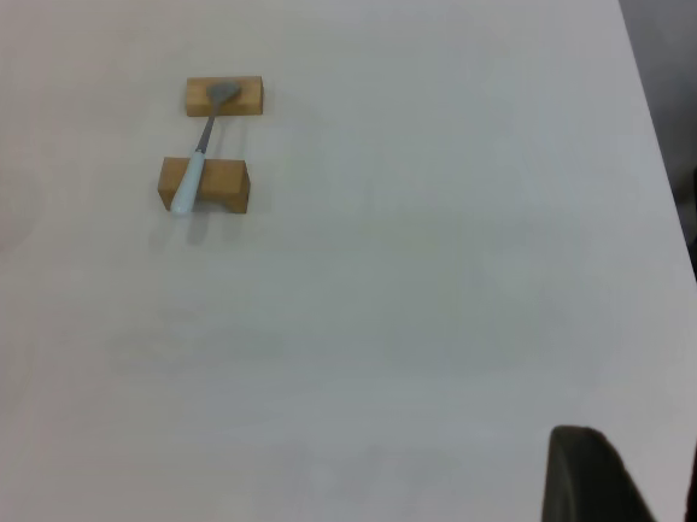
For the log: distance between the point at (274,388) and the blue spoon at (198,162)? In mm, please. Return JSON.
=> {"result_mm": 173}
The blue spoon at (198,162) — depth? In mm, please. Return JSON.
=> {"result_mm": 529}
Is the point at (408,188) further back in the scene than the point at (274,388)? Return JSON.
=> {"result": true}
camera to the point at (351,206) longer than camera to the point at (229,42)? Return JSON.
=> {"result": false}
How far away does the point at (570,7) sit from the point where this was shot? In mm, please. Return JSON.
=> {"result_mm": 646}
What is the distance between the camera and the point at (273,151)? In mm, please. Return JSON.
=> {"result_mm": 577}
